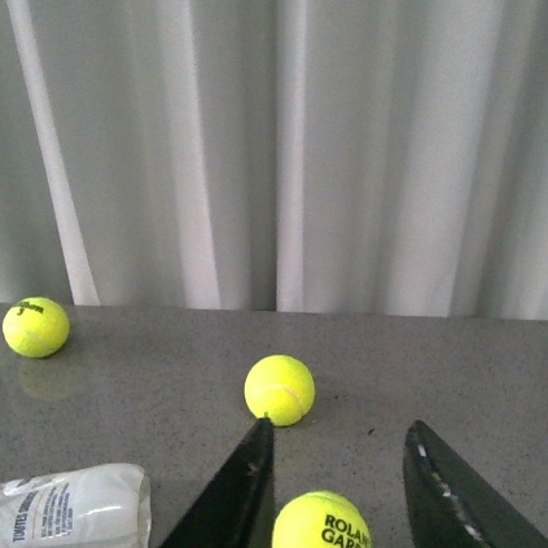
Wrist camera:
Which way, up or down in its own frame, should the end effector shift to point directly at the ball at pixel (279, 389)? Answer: down
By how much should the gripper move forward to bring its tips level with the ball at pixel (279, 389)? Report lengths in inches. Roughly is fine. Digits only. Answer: 12
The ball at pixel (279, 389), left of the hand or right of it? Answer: left
